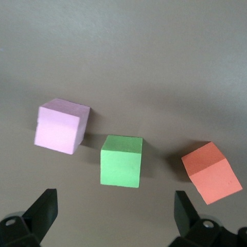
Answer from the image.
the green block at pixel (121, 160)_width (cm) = 6
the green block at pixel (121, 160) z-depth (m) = 0.30
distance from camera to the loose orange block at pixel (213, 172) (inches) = 12
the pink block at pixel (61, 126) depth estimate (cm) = 29
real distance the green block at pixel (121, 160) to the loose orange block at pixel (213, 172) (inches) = 5
